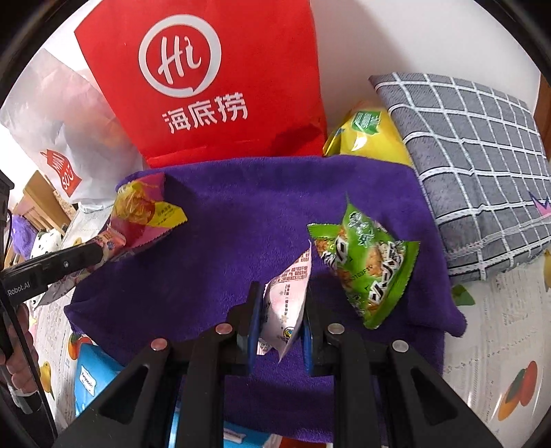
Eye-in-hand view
> Give me the range from the camera to point (129,114). Measure in mm.
163
> How far off is point (291,284) from whoever took this picture? Measure in mm.
99
> Depth reading at point (293,158)? Measure in mm.
188
